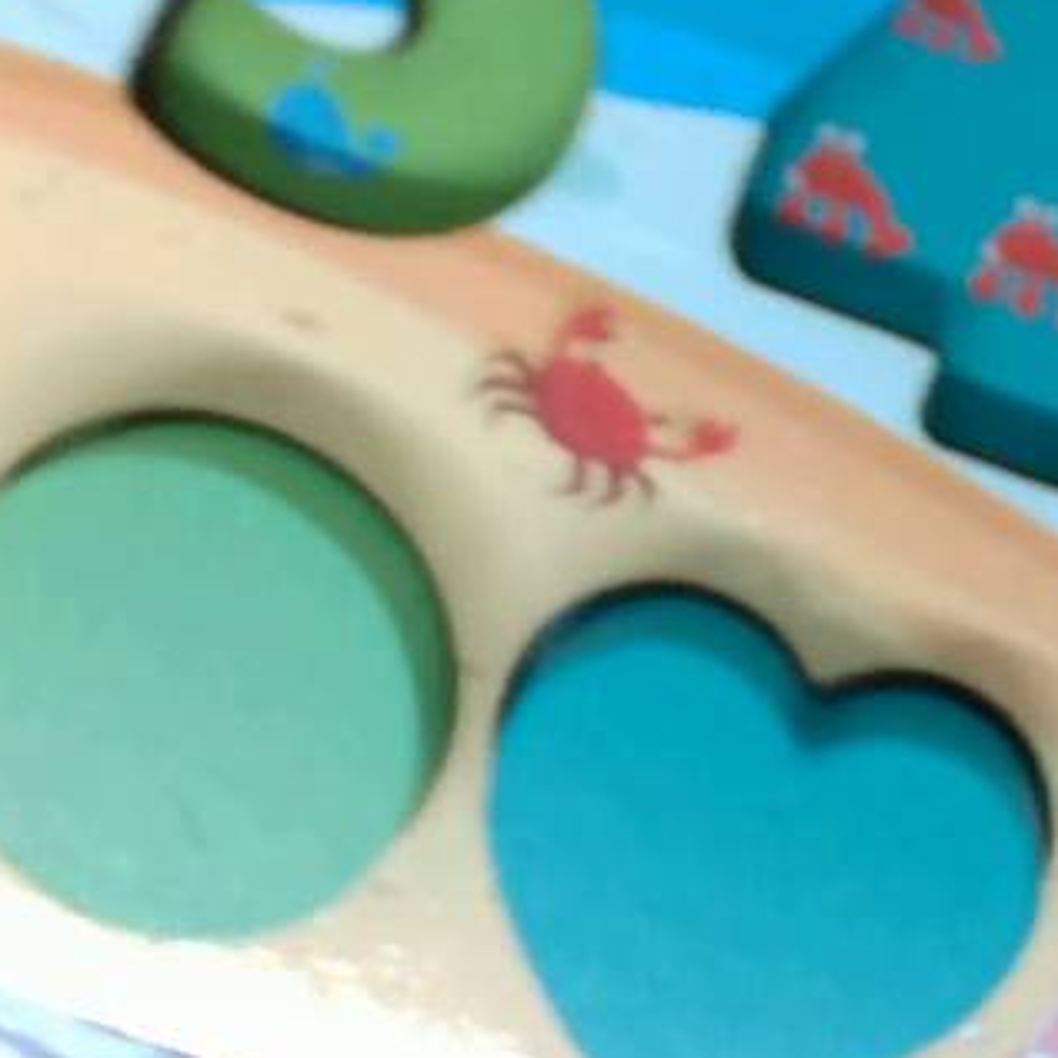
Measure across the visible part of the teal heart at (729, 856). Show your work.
Actual span ≈ 3.2 cm
Edge pixels: (495, 856), (1042, 856)
Span in pixels = 1042 - 495 = 547 px
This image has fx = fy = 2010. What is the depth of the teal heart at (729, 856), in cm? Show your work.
Depth = focal length · actual span / span in pixels = 2010 · 3.2 / 547 = 11.8 cm
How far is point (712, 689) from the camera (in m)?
0.12
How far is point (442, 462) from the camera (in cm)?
11.9
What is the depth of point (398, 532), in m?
0.12
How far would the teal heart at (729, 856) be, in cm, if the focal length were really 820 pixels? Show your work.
Depth = focal length · actual span / span in pixels = 820 · 3.2 / 547 = 4.8 cm
